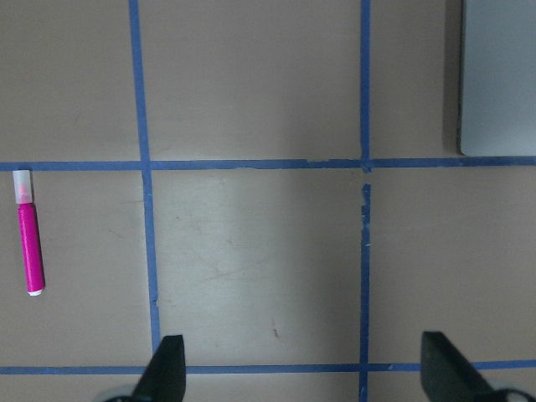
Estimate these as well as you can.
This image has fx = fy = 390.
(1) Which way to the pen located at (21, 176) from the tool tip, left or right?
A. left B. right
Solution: A
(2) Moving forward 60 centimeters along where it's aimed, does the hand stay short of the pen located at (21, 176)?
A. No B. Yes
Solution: A
